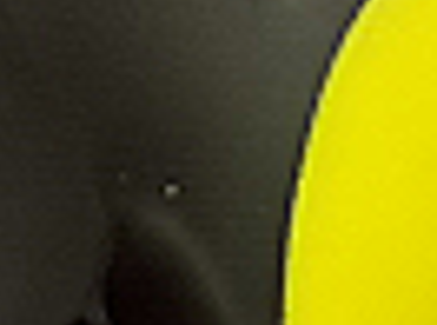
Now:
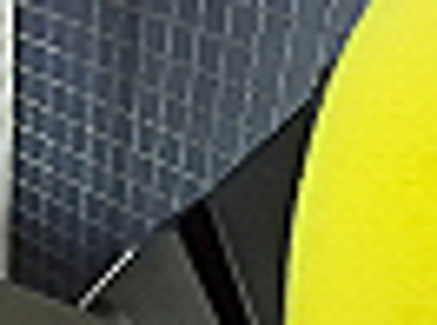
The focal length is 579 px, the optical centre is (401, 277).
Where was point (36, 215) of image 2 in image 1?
out of view
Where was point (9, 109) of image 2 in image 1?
out of view
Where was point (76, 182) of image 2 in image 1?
out of view
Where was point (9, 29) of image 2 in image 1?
out of view
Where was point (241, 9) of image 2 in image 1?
out of view
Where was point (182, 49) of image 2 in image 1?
out of view
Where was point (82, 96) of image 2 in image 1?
out of view
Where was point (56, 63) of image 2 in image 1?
out of view
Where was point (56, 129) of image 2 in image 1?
out of view
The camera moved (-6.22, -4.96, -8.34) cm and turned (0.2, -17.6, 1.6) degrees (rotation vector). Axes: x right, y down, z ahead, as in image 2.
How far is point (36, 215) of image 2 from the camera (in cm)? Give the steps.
In image 1: out of view, so can't triangulate
Depth ≈ 110.1 cm
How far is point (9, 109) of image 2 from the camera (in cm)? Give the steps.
In image 1: out of view, so can't triangulate
Depth ≈ 105.7 cm
